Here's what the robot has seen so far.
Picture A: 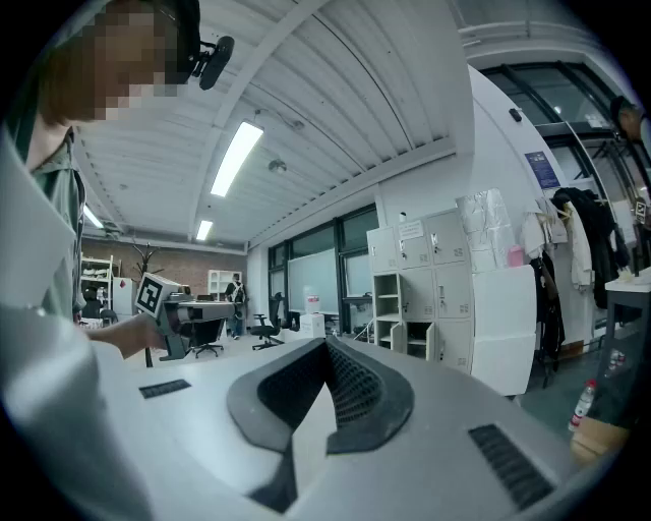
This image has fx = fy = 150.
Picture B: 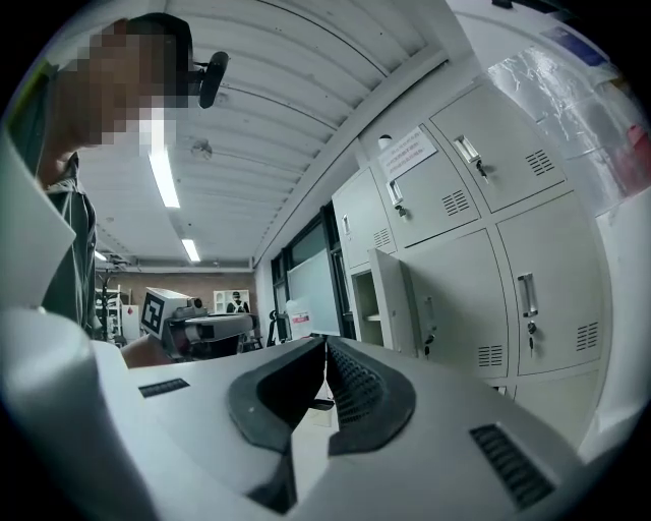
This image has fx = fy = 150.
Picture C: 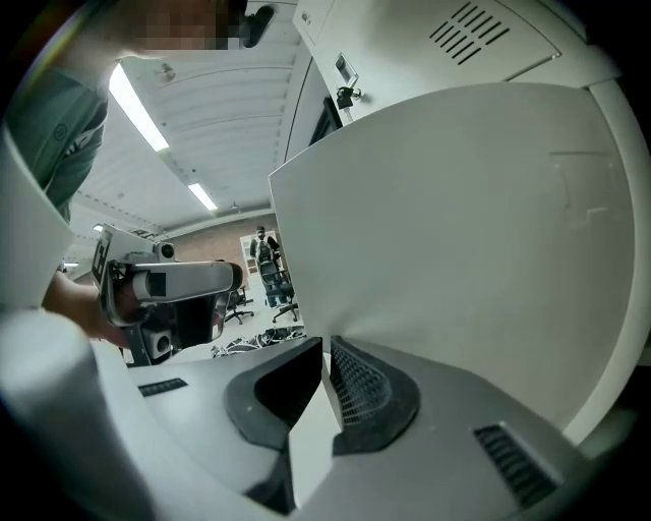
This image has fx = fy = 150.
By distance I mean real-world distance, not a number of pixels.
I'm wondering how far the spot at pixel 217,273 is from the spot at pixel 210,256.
about 4.94 m
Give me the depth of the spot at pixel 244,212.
about 4.02 m
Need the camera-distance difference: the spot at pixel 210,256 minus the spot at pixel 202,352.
about 2.41 m
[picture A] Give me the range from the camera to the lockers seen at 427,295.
about 1.13 m
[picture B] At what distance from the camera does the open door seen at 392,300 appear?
about 0.33 m
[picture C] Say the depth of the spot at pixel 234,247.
about 4.04 m
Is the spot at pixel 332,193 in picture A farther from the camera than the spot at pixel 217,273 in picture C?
yes
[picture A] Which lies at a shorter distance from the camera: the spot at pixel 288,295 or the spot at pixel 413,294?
the spot at pixel 413,294
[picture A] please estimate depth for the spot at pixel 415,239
about 1.24 m
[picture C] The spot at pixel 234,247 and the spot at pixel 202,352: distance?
about 3.21 m
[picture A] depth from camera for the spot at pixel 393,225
about 1.39 m
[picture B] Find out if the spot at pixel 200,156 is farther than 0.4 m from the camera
yes
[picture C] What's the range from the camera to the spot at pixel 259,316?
about 2.63 m
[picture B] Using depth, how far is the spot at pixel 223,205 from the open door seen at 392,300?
about 2.65 m
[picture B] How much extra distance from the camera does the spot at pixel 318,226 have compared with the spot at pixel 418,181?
about 2.02 m
